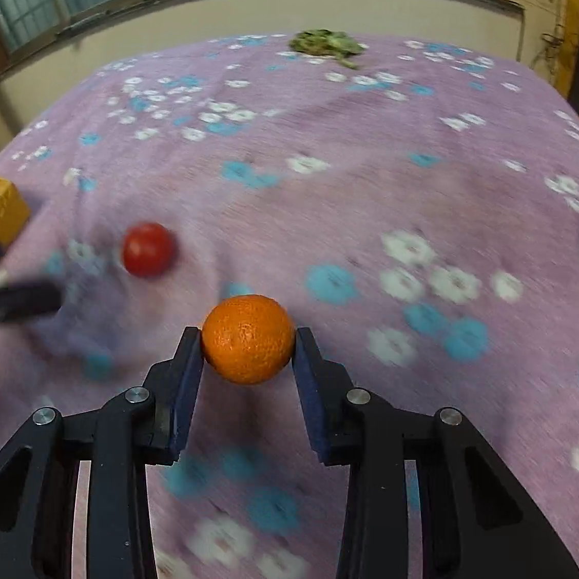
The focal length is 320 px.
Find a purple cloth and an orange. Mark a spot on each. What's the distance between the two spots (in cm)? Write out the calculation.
Purple cloth: pixel (410, 199), depth ≈ 17.8 cm
Orange: pixel (247, 334), depth ≈ 10.5 cm
Difference in the image plane ≈ 12.1 cm
Depth difference = 17.8 - 10.5 = 7.3 cm
Total distance = √(difference in the image plane² + depth difference²) = √(12.1² + 7.3²) = 14.1 cm
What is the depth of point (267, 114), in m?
0.271
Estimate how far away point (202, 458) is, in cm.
11.3
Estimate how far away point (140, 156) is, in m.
0.267
